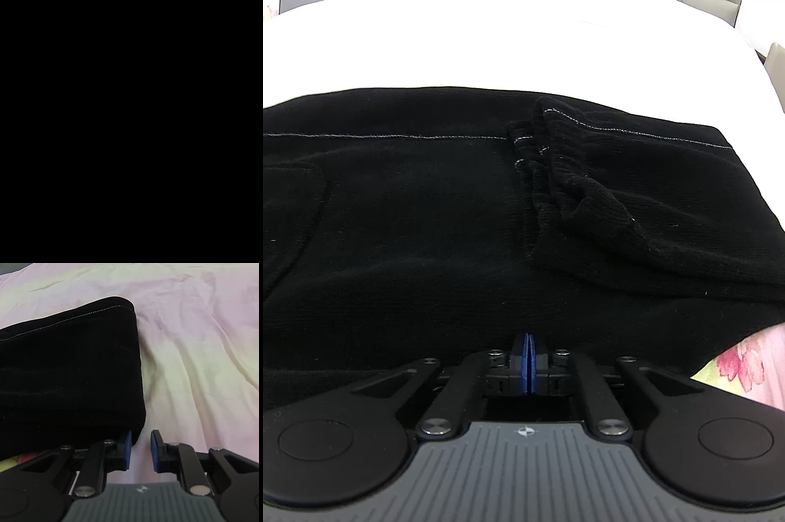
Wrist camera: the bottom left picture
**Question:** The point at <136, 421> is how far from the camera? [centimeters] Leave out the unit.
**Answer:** 13.4

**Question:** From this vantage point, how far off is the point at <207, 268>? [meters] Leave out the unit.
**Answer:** 0.380

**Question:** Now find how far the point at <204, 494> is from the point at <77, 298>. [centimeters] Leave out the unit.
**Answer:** 38.4

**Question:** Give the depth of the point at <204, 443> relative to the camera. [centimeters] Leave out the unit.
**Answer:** 13.9

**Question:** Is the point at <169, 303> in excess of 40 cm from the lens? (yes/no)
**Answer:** No.

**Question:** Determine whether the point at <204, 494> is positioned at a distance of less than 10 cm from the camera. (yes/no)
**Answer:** Yes.

